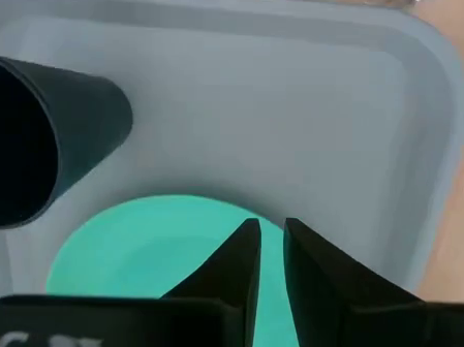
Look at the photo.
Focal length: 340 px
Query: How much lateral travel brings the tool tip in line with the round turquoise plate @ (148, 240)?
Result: 8.3 cm left
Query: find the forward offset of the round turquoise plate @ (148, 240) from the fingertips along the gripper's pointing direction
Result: 13.5 cm
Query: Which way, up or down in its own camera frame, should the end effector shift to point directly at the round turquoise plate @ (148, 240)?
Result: down
